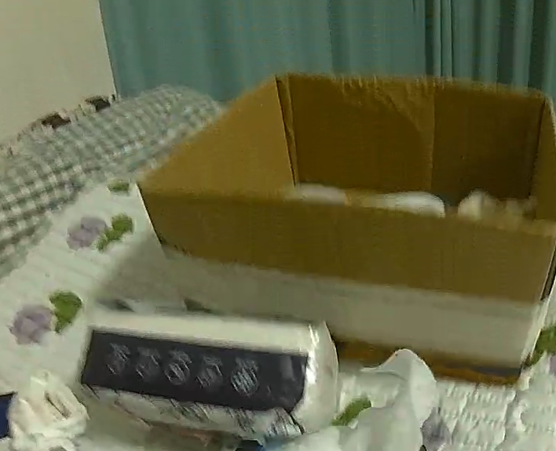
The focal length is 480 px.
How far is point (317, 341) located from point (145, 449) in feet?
0.416

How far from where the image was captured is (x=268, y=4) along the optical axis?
1203 mm

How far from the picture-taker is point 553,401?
0.213m

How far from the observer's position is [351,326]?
0.249m

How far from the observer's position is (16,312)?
1.181 ft

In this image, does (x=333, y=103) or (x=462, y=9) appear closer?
(x=333, y=103)

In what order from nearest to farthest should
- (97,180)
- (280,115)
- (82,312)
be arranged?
1. (82,312)
2. (280,115)
3. (97,180)

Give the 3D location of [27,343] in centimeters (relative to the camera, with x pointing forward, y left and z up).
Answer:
(33.3, 19.7, -8.0)

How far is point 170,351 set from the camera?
205 millimetres

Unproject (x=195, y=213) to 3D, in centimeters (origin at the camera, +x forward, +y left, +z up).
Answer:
(24.7, 4.2, 0.7)

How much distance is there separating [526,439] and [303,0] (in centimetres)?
134.6

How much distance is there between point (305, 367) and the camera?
19.2cm

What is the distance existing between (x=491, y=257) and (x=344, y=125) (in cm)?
21.5

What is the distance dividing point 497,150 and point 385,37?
1.515 metres

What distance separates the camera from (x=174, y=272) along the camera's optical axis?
0.926 ft

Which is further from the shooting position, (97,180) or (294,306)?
(97,180)

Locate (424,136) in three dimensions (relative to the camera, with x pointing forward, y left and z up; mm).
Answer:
(362, -111, 72)

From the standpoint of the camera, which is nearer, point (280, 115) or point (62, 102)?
point (280, 115)

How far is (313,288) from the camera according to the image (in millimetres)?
243

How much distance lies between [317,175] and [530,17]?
5.930 feet

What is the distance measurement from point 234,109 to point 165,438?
219 millimetres

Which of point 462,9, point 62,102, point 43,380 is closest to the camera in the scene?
point 43,380

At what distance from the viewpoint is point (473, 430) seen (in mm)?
216
